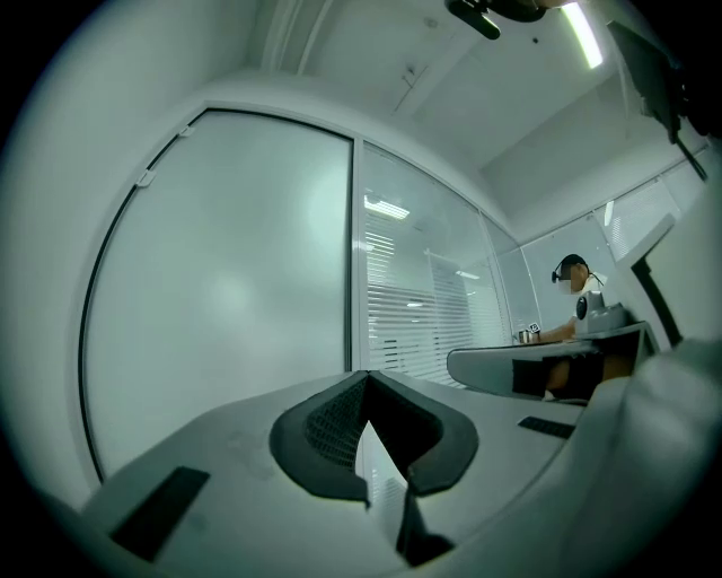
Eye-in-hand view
Operator: how far away is the door at pixel (227, 283) from the surface at (422, 297)
In millimetres, please.
Robot: 702
Operator: Range to the surface at (253, 160) in millimetres?
Robot: 521
Operator: Of the two, the surface at (431, 330) and the surface at (252, 253), which is closest to the camera?
Robot: surface at (252, 253)
Operator: From where this photo was taken, how far away is the surface at (481, 192) in millimetres?
Robot: 1630
Operator: How far back from the lens is the surface at (382, 339) in millimetres?
Robot: 565
Operator: Estimate the camera's range to the door at pixel (227, 283). In millimetres, please.
Robot: 400
Operator: does the surface at (422, 297) sit closer to the lens than the surface at (219, 349) does
Yes or no?
Robot: no
Operator: Straight-line distance, the surface at (252, 253) to the surface at (431, 330) in millimetres?
Robot: 720
